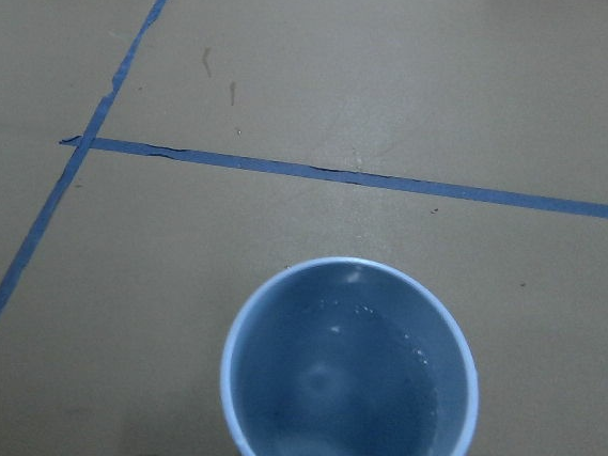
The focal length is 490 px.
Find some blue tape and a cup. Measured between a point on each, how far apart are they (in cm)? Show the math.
Blue tape: pixel (137, 148), depth: about 34.3 cm
Cup: pixel (346, 360), depth: about 22.4 cm
Offset in the image plane: about 16.6 cm
Depth offset = 34.3 - 22.4 = 11.9 cm
Total distance = sqrt(offset in the image plane^2 + depth offset^2) = sqrt(16.6^2 + 11.9^2) = 20.4 cm
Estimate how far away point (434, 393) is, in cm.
17.9
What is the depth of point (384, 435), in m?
0.215
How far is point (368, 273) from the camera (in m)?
0.174
